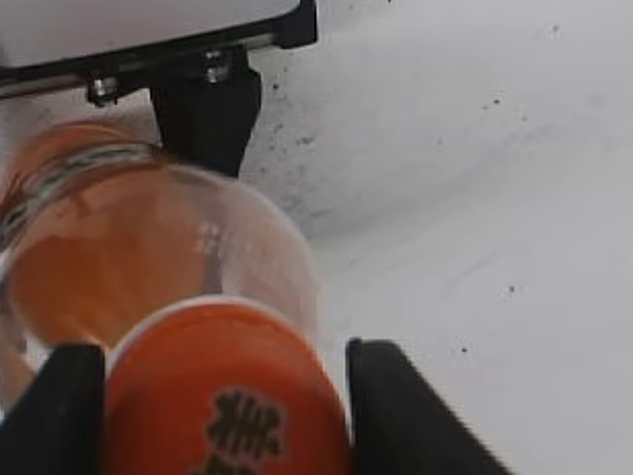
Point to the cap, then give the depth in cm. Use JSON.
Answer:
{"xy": [225, 473], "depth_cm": 10.9}

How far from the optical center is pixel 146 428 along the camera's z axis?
0.11 meters

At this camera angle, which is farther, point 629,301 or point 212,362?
point 629,301

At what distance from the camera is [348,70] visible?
351 millimetres

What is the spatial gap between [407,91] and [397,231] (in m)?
0.05

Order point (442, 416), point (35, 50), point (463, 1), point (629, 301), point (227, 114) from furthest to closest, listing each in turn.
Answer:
point (629, 301), point (463, 1), point (227, 114), point (35, 50), point (442, 416)

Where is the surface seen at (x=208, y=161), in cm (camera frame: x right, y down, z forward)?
(-2.9, -2.1, 27.2)

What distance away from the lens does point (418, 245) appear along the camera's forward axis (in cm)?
36.7

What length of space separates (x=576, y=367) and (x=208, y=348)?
0.30m

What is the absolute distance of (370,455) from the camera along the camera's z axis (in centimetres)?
10.0

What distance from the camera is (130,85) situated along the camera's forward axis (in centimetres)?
25.6

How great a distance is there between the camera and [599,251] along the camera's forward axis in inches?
15.08

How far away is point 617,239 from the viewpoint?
0.38m

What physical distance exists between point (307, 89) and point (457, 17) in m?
0.06

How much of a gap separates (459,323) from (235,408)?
274 millimetres

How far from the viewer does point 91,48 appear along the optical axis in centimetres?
18.6

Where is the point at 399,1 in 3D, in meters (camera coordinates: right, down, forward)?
(0.029, -0.082, 0.351)

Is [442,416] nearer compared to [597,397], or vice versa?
[442,416]
